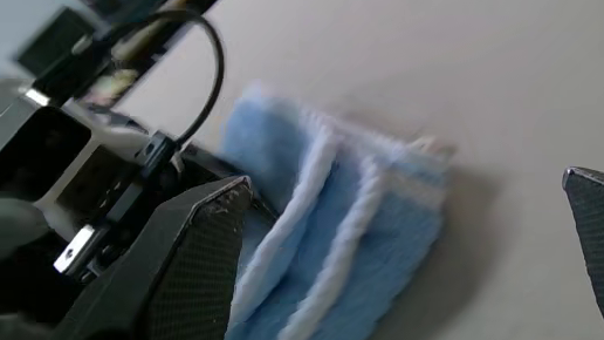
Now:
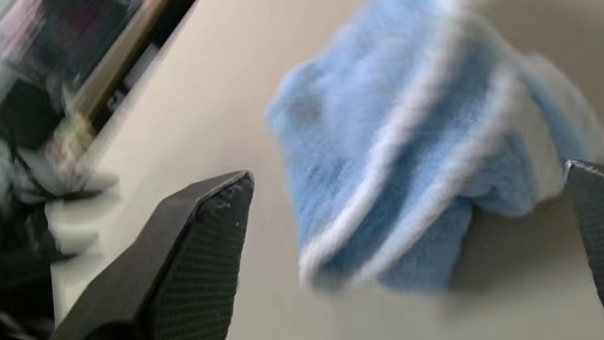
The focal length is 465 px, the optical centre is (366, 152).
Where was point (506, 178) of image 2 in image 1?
moved
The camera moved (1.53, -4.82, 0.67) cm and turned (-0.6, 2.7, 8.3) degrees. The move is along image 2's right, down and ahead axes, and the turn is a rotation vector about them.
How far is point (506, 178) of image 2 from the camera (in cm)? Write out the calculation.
In image 1: it moved, so can't triangulate
Estimated depth ~ 14.9 cm
